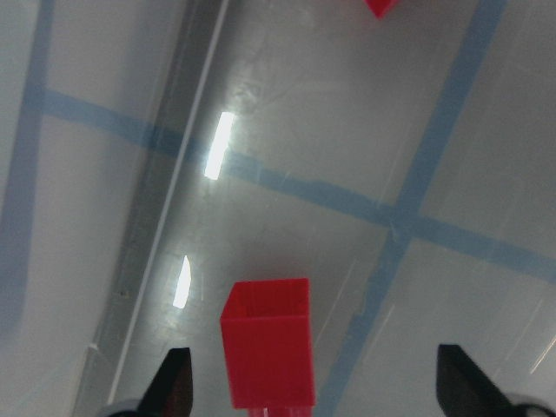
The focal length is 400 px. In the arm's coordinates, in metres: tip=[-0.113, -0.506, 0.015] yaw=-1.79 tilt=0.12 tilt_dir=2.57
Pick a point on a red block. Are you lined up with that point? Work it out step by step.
Red block: pixel (265, 325)
Going straight down, the gripper lands at: (311, 354)
Gap right in the image: about -0.017 m
Gap up in the image: about 0.024 m
Image right, in the arm's axes = (cos(yaw), sin(yaw)) = (cos(-1.79), sin(-1.79)) = (-0.217, -0.976)
Image up, in the arm's axes = (-sin(yaw), cos(yaw)) = (0.976, -0.217)
Move = gap right * image right + gap up * image up = -0.017 * (-0.217, -0.976) + 0.024 * (0.976, -0.217) = (0.027, 0.011) m
Target = tip + move = (-0.113, -0.506) + (0.027, 0.011) = (-0.086, -0.495) m
Distance to move = sqrt(0.027^2 + 0.011^2) = 0.029 m
Lined up (within 0.02 m)? 0.029 >= 0.02, so no
